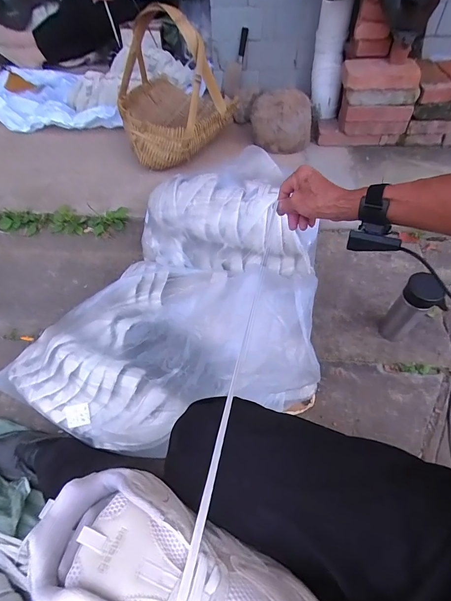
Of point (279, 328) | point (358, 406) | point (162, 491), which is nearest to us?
point (162, 491)

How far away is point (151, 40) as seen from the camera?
1389mm

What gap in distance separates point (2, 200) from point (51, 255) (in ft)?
1.077

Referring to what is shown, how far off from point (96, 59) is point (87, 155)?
89.5 centimetres

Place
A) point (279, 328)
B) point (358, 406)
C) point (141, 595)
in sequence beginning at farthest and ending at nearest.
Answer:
point (358, 406), point (279, 328), point (141, 595)

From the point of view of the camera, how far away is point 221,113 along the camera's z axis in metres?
1.182

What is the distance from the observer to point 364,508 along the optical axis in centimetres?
31.6

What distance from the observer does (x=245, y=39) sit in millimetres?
1320

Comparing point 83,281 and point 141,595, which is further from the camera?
point 83,281

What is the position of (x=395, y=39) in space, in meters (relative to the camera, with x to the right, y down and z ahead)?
(0.517, -0.796, 1.017)

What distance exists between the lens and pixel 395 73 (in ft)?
3.619

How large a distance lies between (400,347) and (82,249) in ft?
3.238

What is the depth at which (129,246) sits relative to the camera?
1.079 meters

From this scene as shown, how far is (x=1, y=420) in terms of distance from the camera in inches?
30.17

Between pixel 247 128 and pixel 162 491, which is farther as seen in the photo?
pixel 247 128

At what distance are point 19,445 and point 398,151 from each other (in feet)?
5.013

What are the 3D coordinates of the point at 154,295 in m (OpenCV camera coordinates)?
(-0.156, -0.012, 0.732)

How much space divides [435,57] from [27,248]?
1636mm

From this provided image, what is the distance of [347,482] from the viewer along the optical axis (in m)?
0.326

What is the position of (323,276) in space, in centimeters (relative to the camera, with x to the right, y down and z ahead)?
(29.6, -7.4, 101.9)

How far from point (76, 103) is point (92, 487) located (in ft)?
5.363

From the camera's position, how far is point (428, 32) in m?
1.143

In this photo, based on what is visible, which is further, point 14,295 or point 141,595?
point 14,295
